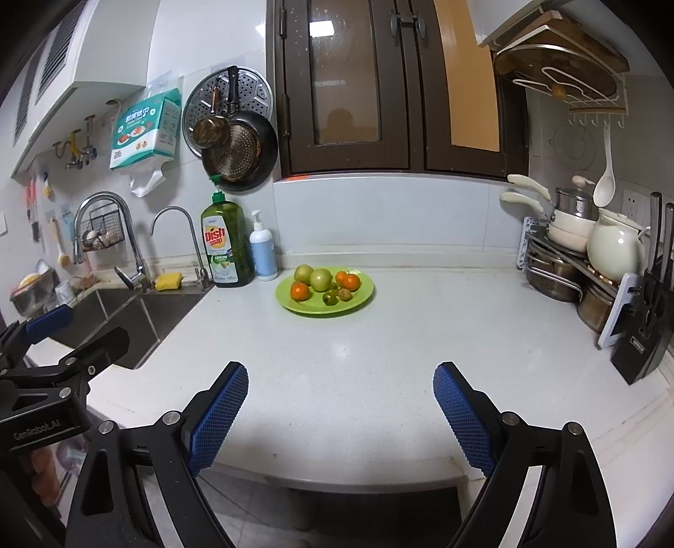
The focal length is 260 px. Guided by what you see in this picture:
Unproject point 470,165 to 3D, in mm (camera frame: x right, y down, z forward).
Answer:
(375, -360, 621)

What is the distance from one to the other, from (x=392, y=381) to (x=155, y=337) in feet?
1.67

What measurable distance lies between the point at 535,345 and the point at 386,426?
32.4 cm

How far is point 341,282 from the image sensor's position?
0.58 m

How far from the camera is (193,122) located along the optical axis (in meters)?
0.54

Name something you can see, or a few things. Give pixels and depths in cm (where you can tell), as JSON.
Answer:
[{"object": "white pump bottle", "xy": [263, 253], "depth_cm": 63.5}, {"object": "dish soap bottle", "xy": [226, 249], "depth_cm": 59.5}, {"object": "pot rack", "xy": [581, 270]}, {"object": "steel sink", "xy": [139, 321], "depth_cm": 54.3}, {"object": "green plate", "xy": [362, 295], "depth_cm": 54.4}]

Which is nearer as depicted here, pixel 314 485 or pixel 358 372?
pixel 314 485

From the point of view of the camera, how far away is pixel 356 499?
227mm

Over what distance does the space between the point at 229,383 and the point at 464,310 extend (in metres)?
0.51

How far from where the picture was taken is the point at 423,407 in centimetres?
30.5

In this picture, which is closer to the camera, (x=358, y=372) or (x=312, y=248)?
(x=358, y=372)

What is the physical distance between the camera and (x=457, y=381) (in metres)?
0.10

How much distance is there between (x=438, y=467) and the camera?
0.22m

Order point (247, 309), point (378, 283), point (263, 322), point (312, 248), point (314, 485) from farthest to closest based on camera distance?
point (312, 248), point (378, 283), point (247, 309), point (263, 322), point (314, 485)

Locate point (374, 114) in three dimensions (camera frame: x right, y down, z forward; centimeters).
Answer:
(9.6, -48.9, 60.2)

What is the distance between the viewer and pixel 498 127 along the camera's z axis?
1.851 ft

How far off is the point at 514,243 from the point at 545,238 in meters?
0.13

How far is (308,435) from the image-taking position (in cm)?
27.8
